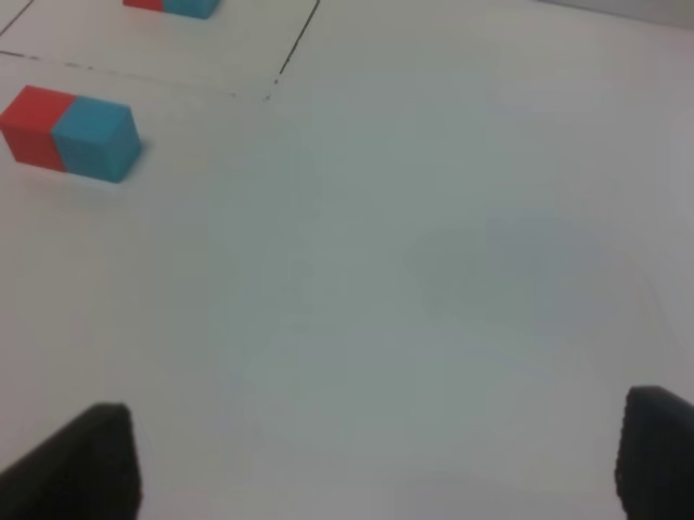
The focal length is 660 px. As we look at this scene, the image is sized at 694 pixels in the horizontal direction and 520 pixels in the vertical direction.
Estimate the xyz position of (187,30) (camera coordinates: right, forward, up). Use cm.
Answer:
(-15.9, 65.5, 22.6)

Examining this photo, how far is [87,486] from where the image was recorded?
0.100 metres

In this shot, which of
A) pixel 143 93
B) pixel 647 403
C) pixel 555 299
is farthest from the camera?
pixel 143 93

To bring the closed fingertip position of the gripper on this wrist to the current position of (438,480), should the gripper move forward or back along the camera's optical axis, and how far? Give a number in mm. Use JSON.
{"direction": "forward", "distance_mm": 259}

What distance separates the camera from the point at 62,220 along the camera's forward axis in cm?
48.9

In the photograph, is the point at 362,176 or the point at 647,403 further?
the point at 362,176

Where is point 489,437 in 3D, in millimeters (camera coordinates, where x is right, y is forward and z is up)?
(84, 398, -106)

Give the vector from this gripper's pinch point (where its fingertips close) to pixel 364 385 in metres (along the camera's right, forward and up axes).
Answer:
(0.007, 0.295, -0.048)

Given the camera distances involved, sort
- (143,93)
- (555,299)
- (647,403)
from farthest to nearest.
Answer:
(143,93) → (555,299) → (647,403)

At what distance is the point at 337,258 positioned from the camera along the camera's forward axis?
0.481 m

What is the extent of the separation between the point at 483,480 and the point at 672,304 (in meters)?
0.199

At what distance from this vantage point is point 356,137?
0.567 metres

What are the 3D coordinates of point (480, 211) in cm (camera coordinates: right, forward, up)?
(10.3, 51.7, 3.9)

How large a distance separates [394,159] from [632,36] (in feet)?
1.070

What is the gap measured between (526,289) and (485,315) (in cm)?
4.0

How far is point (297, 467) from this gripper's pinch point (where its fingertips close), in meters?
0.276

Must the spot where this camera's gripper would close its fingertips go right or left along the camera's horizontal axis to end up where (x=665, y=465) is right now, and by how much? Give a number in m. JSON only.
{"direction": "right", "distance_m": 0.046}

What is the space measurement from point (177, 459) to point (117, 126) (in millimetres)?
251

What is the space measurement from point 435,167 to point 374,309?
0.511 feet

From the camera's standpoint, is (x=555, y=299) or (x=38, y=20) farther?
(x=38, y=20)

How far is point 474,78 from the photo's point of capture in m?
0.629

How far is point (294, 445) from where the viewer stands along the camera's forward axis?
0.388m

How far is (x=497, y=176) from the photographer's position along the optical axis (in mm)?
544

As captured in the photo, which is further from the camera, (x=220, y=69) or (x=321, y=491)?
(x=220, y=69)

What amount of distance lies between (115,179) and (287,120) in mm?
154

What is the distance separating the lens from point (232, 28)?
66.2cm

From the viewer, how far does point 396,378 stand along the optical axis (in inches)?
16.52
